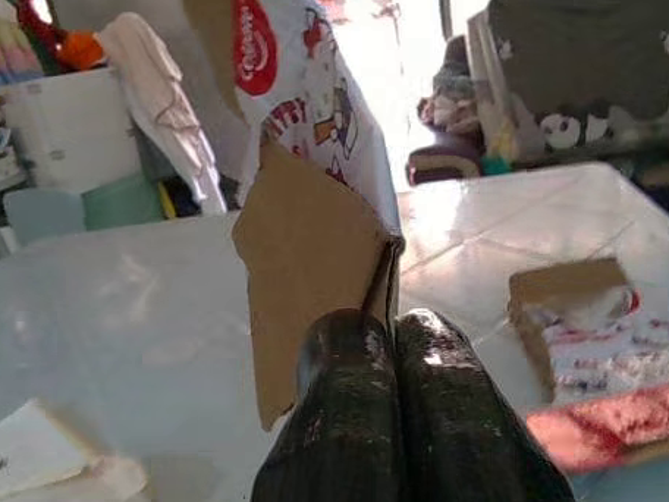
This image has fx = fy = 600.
Q1. Estimate the distance from the camera to the spot at pixel (329,427). [centimeters] Format: JSON
A1. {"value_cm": 6.4}

Q2. Check whether the distance from the camera to the spot at pixel (157,336) exceeds 20 centimetres. Format: JSON
A2. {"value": true}

Q3. Is the spot at pixel (426,435) nearer the camera than the spot at pixel (562,251) is? Format: JSON
A3. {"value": true}

Q4. Estimate how far from the lens the spot at pixel (388,297) is. [centimeters] Format: JSON
A4. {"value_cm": 10.5}

Q5. Is the spot at pixel (637,286) nearer the camera than the spot at pixel (509,237), or is it the reverse? Format: JSON
A5. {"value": "spot at pixel (637,286)"}

Q6. What's the length of the vector from the spot at pixel (426,435) to the spot at pixel (388,297)? [centimeters] Format: JSON
A6. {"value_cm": 4.1}

